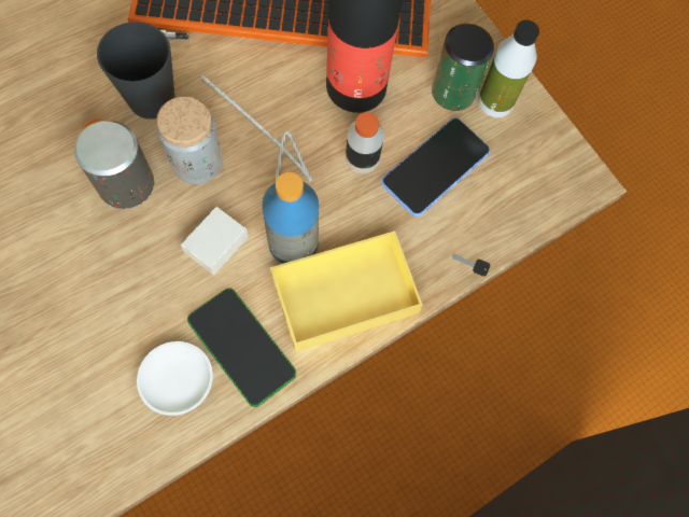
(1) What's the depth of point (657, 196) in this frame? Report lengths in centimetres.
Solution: 199.5 cm
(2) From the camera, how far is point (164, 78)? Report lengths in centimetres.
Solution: 95.6 cm
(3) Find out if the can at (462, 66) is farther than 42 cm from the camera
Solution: yes
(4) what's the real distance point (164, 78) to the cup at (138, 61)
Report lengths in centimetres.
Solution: 8.8 cm
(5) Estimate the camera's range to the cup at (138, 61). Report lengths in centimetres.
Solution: 101.9 cm
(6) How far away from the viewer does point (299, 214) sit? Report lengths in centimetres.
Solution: 84.7 cm
